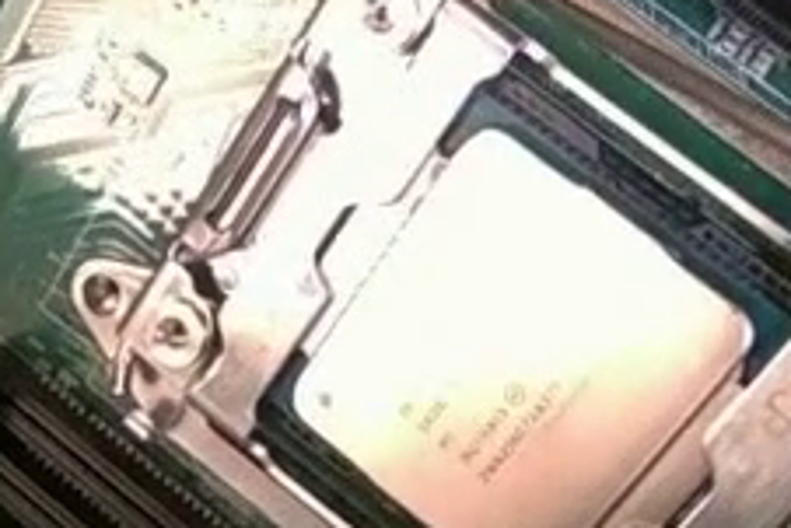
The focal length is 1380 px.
<question>I'm about to grab the cpu. How wide is it? No need to be exact.</question>
<answer>4 cm</answer>
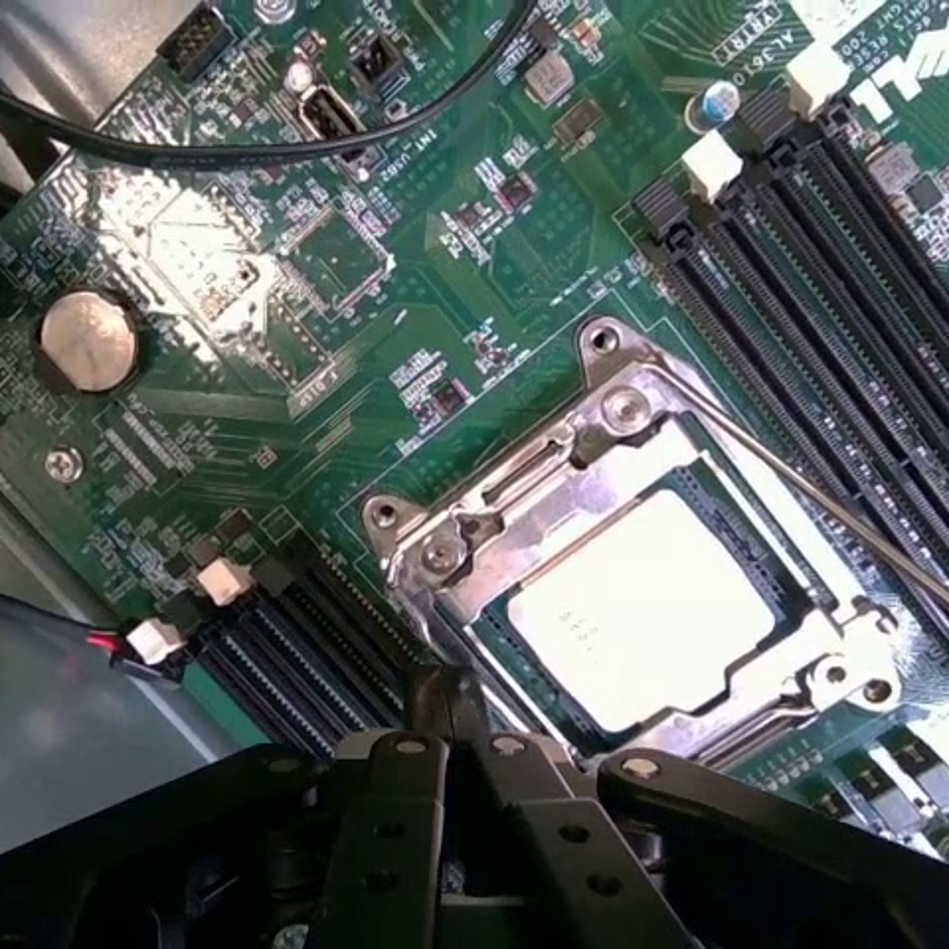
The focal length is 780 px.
<question>I'm about to grab the coin battery. How wide is it? No need to be exact.</question>
<answer>2 cm</answer>
